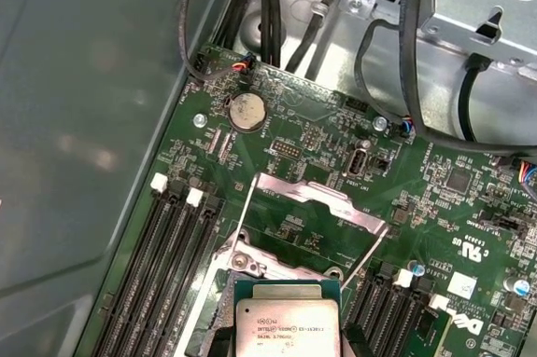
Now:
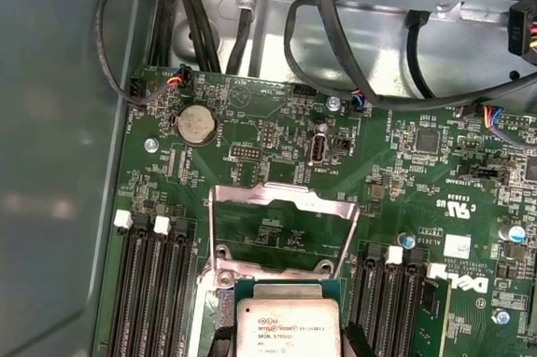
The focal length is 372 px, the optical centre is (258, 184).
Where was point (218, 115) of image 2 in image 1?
[269, 107]
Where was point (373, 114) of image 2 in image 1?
[414, 142]
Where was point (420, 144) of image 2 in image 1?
[451, 182]
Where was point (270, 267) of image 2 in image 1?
[283, 261]
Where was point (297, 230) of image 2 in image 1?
[316, 233]
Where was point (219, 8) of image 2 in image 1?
[291, 8]
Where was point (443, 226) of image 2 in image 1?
[453, 263]
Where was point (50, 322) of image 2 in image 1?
[74, 261]
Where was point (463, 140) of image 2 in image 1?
[492, 188]
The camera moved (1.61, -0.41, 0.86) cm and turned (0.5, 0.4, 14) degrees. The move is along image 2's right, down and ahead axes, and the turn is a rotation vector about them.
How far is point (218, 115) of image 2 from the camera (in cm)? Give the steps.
Match in image 1: (269, 107)
Lens distortion: small
Without the rotation = (269, 107) rotated by (-0.5, -0.4, -14) degrees = (248, 110)
Shift in x = 248 − 218 = 30 px
Pixels from centre = 248 − 258 = -10 px
Depth = (focal length × move right − pixels from centre × move ahead) / shift = (372 × 1.61 − (-10) × 0.86) / 30 = (598.92 − (-8.6)) / 30 = 607.52 / 30 = 20.3 cm
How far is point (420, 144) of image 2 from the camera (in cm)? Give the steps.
Match in image 1: (451, 182)
Lens distortion: small
Without the rotation = (451, 182) rotated by (-0.5, -0.4, -14) degrees = (442, 139)
Shift in x = 442 − 420 = 22 px
Pixels from centre = 442 − 258 = 184 px
Depth = (focal length × move right − pixels from centre × move ahead) / shift = (372 × 1.61 − 184 × 0.86) / 22 = (598.92 − 158.24) / 22 = 440.68 / 22 = 20.0 cm
